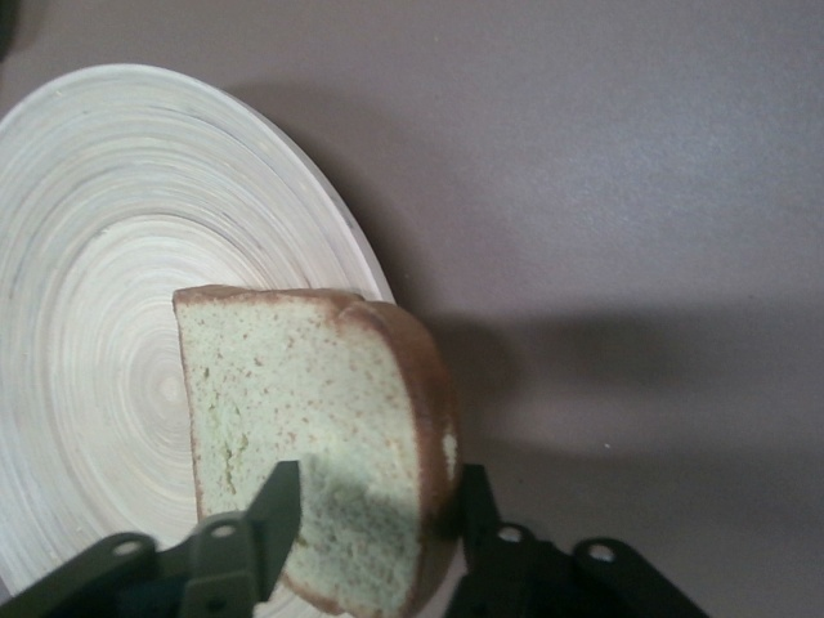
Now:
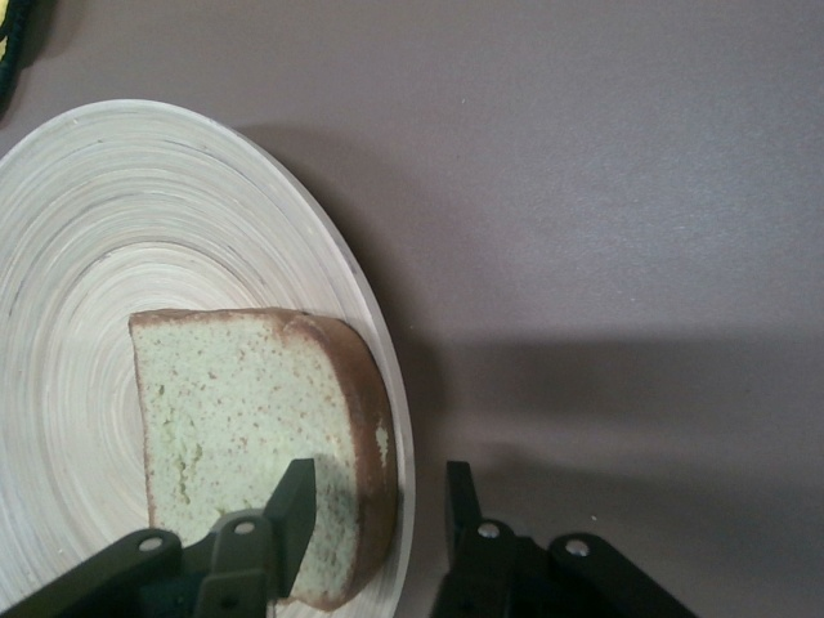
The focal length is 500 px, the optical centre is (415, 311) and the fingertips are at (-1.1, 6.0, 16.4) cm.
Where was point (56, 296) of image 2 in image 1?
[54, 277]
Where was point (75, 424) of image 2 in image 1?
[83, 404]
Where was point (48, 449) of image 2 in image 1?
[59, 430]
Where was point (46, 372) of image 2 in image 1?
[52, 354]
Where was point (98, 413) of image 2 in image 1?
[105, 392]
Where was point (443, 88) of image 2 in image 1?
[416, 27]
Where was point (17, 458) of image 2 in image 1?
[29, 442]
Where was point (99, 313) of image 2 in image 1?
[99, 291]
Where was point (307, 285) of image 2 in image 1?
[304, 244]
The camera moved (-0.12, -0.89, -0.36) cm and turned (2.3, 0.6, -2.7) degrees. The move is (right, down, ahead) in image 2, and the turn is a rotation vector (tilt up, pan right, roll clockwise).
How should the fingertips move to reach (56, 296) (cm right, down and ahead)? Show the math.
Same point in image 1: (54, 277)
Lens distortion: small, but the point shifts too little to triangulate reliably
Depth: about 26.3 cm
Right of the camera: about -19.1 cm
Down from the camera: about -0.8 cm
Offset = (right, down, depth) - fingertips = (-19.1, -0.8, 26.3) - (-1.1, 6.0, 16.4) = (-18.0, -6.8, 9.9) cm
Between the fingers? no
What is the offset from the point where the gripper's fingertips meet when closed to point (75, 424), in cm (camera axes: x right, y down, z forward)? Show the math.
Same point in image 1: (83, 404)
Lens distortion: small
Corrected for the turn = (83, 404) rotated by (-2.3, -0.6, 2.7) degrees = (68, 409)
Shift in y = 409 - 424 = -15 px
Pixels from centre = 409 - 311 = 98 px
Depth = (focal length * move down - pixels from centre * move ahead) / shift = (500 * (-0.89) - 98 * (-0.36)) / (-15) = (-445 - (-35.28)) / (-15) = -409.72 / (-15) = 27.3 cm
Right of the camera: about -18.8 cm
Down from the camera: about 6.3 cm
Offset = (right, down, depth) - fingertips = (-18.8, 6.3, 27.3) - (-1.1, 6.0, 16.4) = (-17.7, 0.3, 10.9) cm
Between the fingers? no
